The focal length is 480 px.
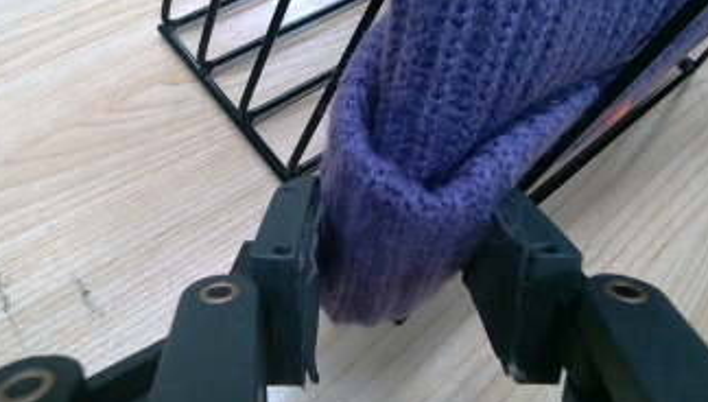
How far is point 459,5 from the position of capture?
0.212 ft

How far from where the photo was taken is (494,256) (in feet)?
0.258

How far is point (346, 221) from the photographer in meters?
0.081

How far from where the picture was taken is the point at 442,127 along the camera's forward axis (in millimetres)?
73

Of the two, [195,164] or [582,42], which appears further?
[195,164]

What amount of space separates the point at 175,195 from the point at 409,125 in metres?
0.122

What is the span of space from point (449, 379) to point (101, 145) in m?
0.151

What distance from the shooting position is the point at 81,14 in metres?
0.208

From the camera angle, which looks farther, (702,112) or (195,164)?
(702,112)

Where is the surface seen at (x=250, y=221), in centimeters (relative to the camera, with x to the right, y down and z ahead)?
(-3.7, 0.7, 16.9)

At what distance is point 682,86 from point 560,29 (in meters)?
0.196

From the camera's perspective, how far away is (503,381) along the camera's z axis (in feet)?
0.501

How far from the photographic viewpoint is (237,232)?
167 mm

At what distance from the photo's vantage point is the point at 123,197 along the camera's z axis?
16.9 centimetres

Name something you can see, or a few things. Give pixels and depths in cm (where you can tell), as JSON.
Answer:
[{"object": "folded hem", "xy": [396, 243], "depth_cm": 7.7}, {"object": "wires", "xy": [243, 33]}]

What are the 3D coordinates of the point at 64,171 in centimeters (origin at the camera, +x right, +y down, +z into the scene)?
(-10.7, -1.1, 17.2)

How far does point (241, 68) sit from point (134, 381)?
0.534ft

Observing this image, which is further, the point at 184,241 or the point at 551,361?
the point at 184,241
